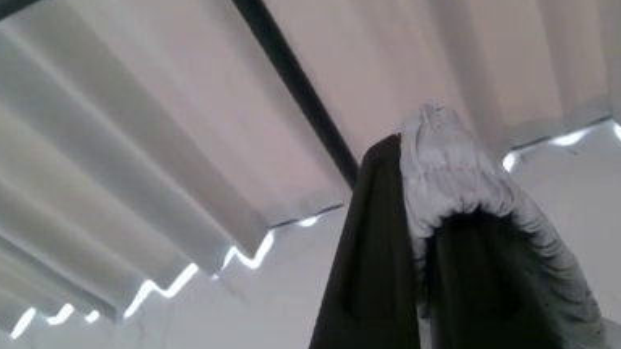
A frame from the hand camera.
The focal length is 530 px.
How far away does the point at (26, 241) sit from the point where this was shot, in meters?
That's 1.67m.
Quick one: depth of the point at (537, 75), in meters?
1.32m.
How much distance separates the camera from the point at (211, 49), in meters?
Looks like 1.26m.
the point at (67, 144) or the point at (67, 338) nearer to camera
That's the point at (67, 144).
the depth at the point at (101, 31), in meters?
1.29m or so.
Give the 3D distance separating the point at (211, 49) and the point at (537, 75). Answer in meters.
roughly 0.83m
